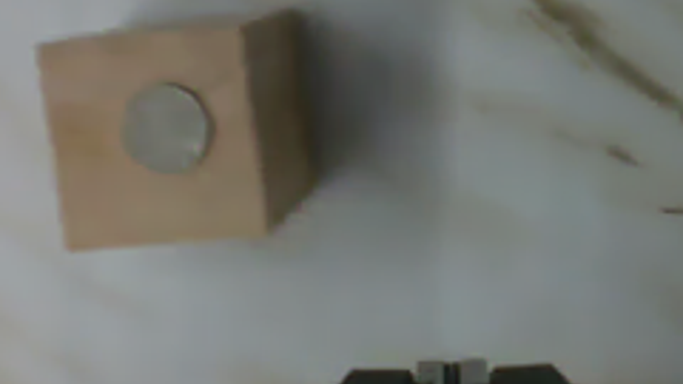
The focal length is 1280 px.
Judging by the image, how wide do you think the pale wooden cube is?
Answer: roughly 7.7 centimetres
Judging by the image, how wide do you think the coin is?
Answer: roughly 2.5 centimetres
How far away does the coin sit from the point where this was shot?
Answer: roughly 35.3 centimetres
What distance separates the pale wooden cube seen at [254, 146] from the coin seen at [166, 126]?
Answer: roughly 2.5 centimetres
Please tell me the depth of the pale wooden cube as seen from the camera.
Answer: roughly 35.2 centimetres
